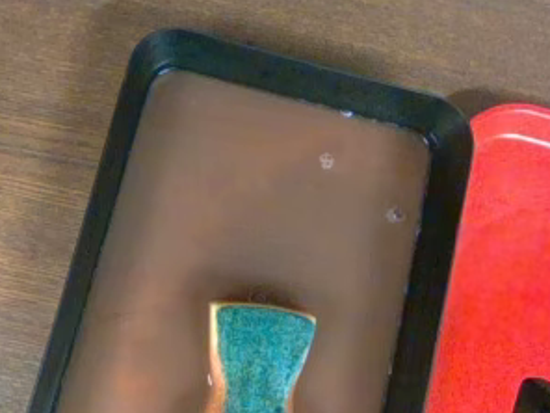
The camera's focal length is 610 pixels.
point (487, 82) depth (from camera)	0.382 m
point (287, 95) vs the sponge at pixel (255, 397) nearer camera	the sponge at pixel (255, 397)
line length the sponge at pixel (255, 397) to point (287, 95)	0.168 m
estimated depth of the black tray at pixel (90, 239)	0.306 m
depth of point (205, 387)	0.322 m
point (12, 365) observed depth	0.312 m
